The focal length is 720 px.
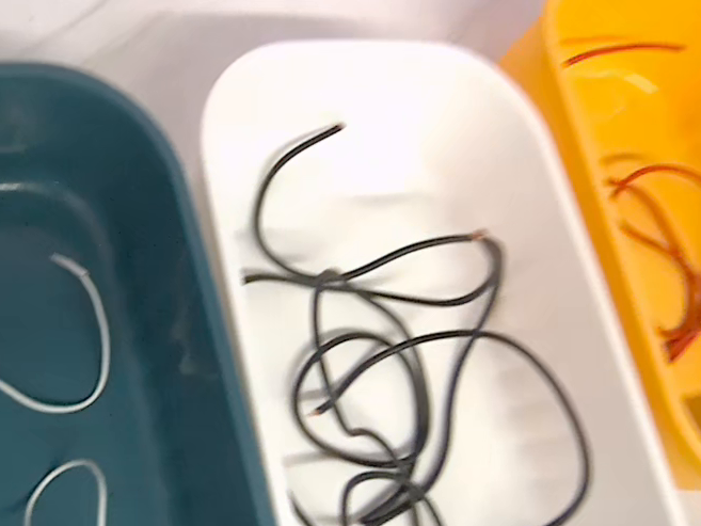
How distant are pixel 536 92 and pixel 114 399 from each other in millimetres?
240

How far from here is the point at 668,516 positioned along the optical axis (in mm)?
310

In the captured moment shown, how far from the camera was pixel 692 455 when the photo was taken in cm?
33.0

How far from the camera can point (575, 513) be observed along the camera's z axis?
0.337 meters

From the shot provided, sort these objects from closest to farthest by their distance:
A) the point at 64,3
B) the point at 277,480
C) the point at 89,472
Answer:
1. the point at 277,480
2. the point at 89,472
3. the point at 64,3

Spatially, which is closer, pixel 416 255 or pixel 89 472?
pixel 89 472

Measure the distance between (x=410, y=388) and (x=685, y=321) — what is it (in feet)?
0.597

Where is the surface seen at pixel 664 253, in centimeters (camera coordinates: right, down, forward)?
(16.4, -0.4, 45.7)

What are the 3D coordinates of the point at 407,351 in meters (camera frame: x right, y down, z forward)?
(0.022, 0.039, 0.351)

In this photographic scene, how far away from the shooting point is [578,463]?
1.104ft

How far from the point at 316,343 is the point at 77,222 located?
0.115m

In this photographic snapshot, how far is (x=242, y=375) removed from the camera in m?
0.239

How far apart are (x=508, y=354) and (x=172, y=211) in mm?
184

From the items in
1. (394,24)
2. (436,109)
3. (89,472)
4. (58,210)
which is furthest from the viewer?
(394,24)

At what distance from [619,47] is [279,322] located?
0.798 feet

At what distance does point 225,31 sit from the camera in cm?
35.9

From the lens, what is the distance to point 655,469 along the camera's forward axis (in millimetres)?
312

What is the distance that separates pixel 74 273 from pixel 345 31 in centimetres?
20.2

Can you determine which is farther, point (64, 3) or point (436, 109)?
point (436, 109)

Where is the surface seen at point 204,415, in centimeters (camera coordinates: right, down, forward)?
(-5.2, 4.9, 24.5)

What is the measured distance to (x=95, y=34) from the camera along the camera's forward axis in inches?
12.65

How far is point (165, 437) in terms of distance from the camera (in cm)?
26.9

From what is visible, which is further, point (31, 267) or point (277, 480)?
point (31, 267)
